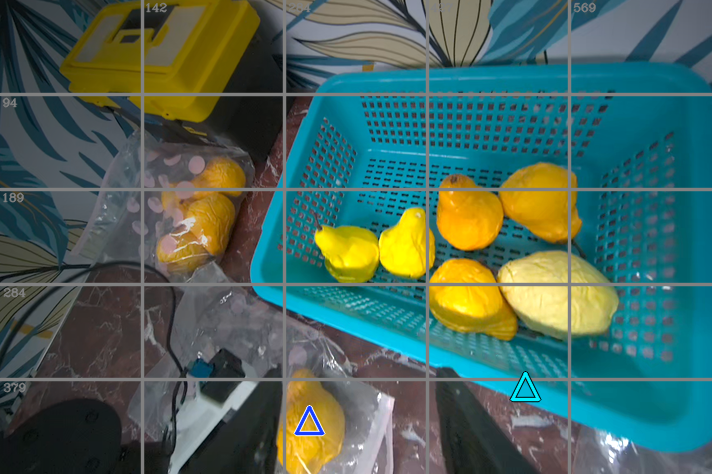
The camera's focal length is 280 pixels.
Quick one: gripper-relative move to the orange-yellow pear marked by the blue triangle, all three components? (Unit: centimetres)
left: 4.9, then down: 19.6, then forward: 10.1
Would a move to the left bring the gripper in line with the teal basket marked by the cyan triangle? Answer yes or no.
no
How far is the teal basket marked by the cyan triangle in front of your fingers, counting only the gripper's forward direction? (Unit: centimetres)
5.9
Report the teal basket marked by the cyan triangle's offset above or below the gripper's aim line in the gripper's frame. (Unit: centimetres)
down: 8.6
